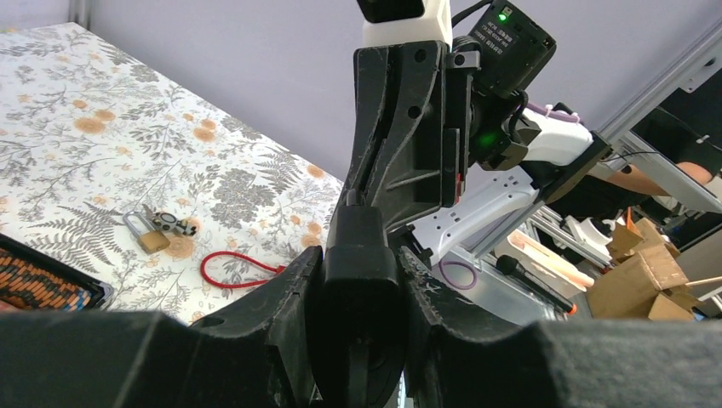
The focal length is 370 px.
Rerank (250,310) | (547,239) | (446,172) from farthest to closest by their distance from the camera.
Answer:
(547,239) → (446,172) → (250,310)

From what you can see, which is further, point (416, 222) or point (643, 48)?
point (643, 48)

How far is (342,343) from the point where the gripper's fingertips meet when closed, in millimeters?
49

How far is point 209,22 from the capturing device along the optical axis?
2.408 ft

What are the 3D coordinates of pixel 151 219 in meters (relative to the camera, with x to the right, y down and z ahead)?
(-0.297, 0.017, 0.512)

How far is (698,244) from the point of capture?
388.8 centimetres

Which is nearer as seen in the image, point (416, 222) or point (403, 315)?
point (403, 315)

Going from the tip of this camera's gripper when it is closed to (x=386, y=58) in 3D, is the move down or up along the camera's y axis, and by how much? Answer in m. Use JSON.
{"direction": "up", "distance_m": 0.107}

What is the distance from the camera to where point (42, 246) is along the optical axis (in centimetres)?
42.4

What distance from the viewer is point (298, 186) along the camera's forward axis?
2.459 ft

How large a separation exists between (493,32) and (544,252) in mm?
869

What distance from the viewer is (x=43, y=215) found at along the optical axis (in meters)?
0.450

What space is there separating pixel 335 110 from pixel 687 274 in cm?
477.0

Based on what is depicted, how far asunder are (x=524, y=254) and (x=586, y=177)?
540mm

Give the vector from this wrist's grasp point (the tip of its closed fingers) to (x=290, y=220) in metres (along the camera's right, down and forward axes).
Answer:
(-0.129, 0.005, 0.521)

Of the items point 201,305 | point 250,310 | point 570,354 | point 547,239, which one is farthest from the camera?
point 547,239

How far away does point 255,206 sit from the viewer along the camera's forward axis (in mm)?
647

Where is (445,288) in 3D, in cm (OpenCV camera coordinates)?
(2.2, 2.2, 9.8)

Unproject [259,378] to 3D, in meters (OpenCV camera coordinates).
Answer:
(-0.018, 0.030, 0.063)

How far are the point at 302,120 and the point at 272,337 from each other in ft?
2.574

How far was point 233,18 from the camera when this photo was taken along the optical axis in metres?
0.722

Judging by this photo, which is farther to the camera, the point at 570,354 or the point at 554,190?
the point at 554,190

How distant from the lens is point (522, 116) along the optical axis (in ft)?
1.190

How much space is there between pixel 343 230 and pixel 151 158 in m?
0.597

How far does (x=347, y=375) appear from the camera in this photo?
0.101 metres

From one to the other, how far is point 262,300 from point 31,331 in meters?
0.056

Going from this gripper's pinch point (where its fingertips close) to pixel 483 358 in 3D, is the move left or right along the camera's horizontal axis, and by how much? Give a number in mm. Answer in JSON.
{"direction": "right", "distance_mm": 17}
